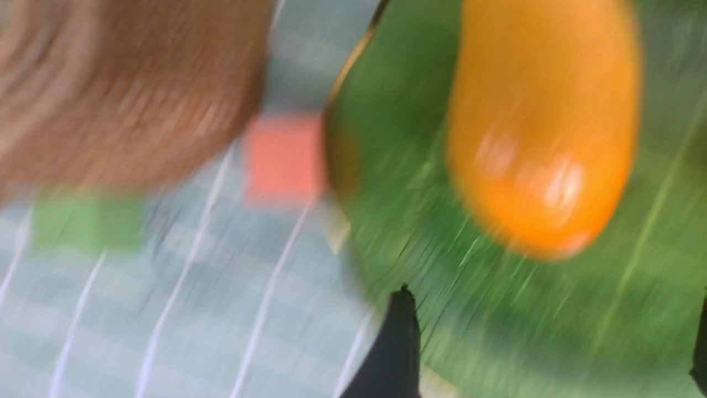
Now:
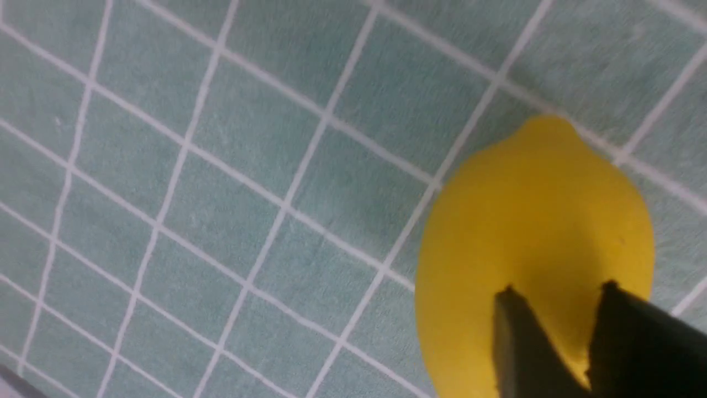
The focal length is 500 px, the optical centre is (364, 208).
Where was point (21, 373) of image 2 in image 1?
out of view
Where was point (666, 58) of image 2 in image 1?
out of view
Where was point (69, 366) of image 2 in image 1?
out of view
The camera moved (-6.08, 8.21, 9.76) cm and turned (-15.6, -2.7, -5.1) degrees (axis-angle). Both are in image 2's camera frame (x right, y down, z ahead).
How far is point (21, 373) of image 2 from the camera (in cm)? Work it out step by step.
Same point in image 1: out of view, so can't triangulate
Estimated depth: about 28.1 cm
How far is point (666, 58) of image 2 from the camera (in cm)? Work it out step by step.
Same point in image 1: out of view, so can't triangulate
Estimated depth: about 15.4 cm
